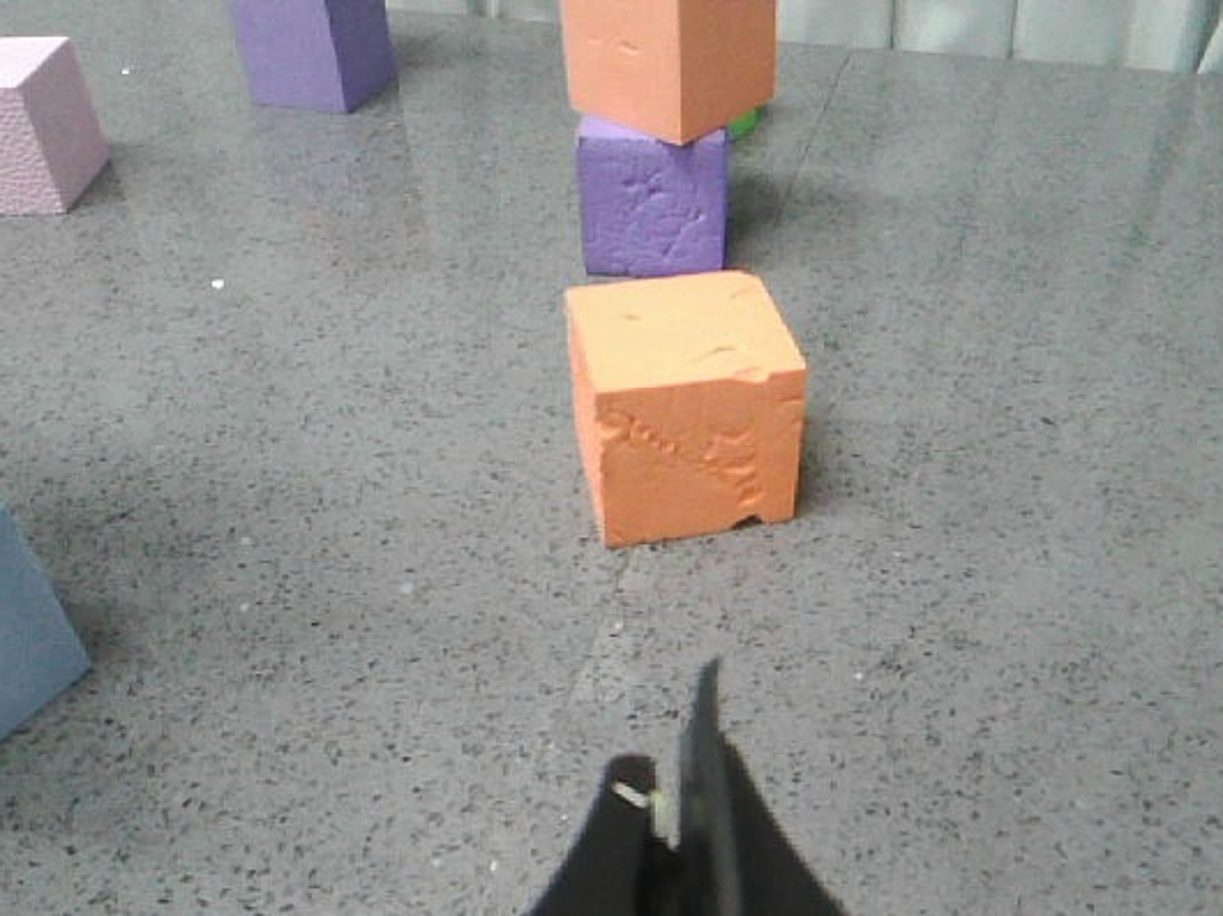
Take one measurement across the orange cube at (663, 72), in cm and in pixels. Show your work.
True size ≈ 8.2 cm
Edges: (568, 72), (774, 72)
Apparent size = 774 − 568 = 206 px
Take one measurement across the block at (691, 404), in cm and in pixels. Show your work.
True size ≈ 8.1 cm
Edges: (676, 277), (708, 532)
Apparent size = √((708 − 676)² + (532 − 277)²) = 257 px
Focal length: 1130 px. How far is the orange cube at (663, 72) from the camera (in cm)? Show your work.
Distance = focal length × true size ÷ apparent size = 1130 × 8.2 ÷ 206 = 45.0 cm
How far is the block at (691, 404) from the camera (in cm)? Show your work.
Distance = focal length × true size ÷ apparent size = 1130 × 8.1 ÷ 257 = 35.6 cm
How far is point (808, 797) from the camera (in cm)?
28.7
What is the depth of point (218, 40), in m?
0.706
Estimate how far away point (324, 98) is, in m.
0.616
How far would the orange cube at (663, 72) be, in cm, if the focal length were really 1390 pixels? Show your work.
Distance = focal length × true size ÷ apparent size = 1390 × 8.2 ÷ 206 = 55.3 cm
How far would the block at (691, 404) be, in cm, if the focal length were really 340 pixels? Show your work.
Distance = focal length × true size ÷ apparent size = 340 × 8.1 ÷ 257 = 10.7 cm
